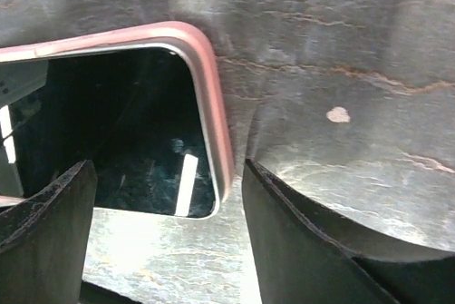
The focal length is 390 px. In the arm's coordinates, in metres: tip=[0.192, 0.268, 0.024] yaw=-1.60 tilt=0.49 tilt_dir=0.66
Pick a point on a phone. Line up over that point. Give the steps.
Phone: pixel (106, 98)
Spot straight below the gripper: (169, 167)
Error right in the image ≈ -0.023 m
Error up in the image ≈ 0.027 m
Image right, in the arm's axes = (cos(yaw), sin(yaw)) = (cos(-1.60), sin(-1.60)) = (-0.029, -1.000)
Image up, in the arm's axes = (-sin(yaw), cos(yaw)) = (1.000, -0.029)
Move = error right × image right + error up × image up = -0.023 × (-0.029, -1.000) + 0.027 × (1.000, -0.029) = (0.028, 0.022) m
Target = tip + move = (0.192, 0.268) + (0.028, 0.022) = (0.220, 0.290) m
Distance to move = √(0.028² + 0.022²) = 0.036 m
Lined up to begin with (within 0.02 m)? 0.036 ≥ 0.02, so no
